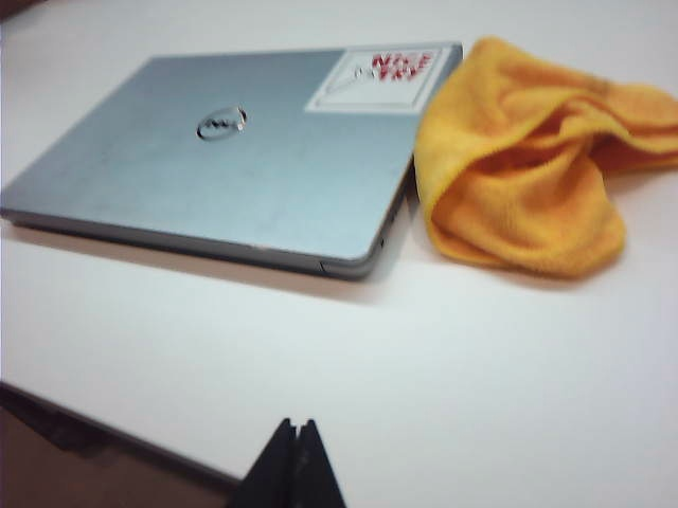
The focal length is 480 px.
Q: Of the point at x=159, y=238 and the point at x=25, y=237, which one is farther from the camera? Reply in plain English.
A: The point at x=25, y=237 is the farther one.
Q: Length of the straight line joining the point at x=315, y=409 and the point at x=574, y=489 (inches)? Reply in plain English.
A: Just about 4.3 inches.
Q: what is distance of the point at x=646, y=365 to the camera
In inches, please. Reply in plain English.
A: Somewhere near 7.9 inches.
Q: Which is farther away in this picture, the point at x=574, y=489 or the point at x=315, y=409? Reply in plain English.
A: That's the point at x=315, y=409.
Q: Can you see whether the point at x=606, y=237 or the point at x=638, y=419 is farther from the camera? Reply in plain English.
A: The point at x=606, y=237 is deeper.
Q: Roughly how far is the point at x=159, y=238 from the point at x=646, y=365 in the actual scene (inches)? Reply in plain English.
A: approx 10.8 inches
